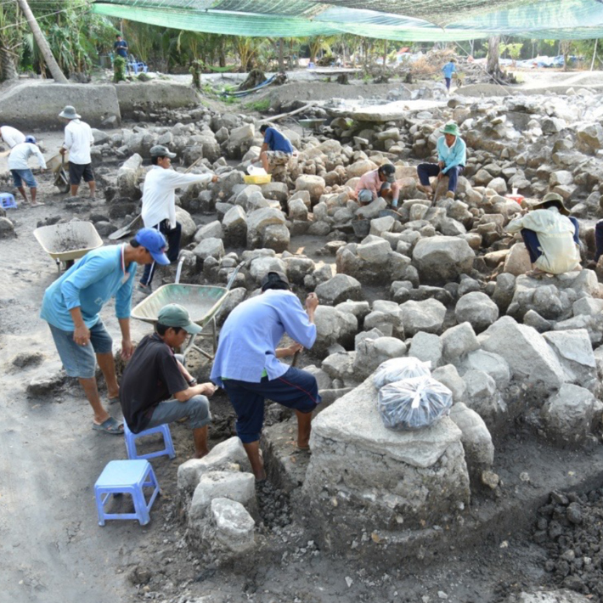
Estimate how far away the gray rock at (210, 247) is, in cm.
714.1
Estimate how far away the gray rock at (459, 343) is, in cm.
461.7
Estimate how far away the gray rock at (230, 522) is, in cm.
330.1
